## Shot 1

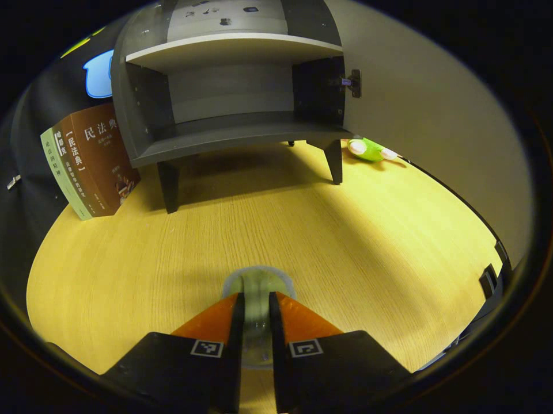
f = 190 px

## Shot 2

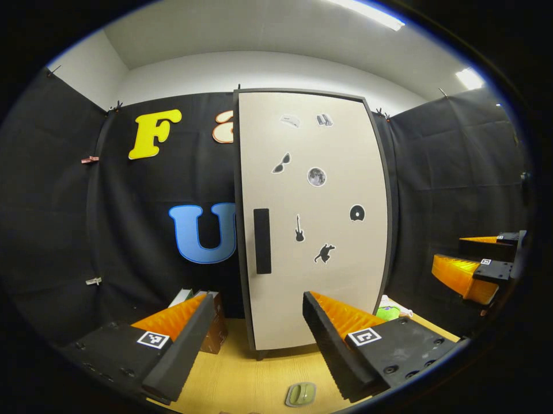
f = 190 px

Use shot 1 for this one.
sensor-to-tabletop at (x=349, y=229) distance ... 26.9 cm
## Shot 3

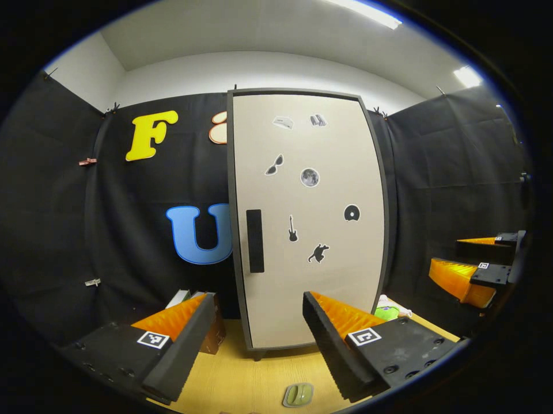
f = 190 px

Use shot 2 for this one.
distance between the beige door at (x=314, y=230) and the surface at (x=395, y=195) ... 97.6 cm
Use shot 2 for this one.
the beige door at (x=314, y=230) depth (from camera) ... 38.9 cm
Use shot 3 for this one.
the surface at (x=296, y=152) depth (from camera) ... 38.9 cm
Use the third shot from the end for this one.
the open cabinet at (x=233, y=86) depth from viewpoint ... 39.8 cm
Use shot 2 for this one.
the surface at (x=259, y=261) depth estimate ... 35.5 cm
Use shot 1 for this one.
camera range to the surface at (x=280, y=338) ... 7.4 cm
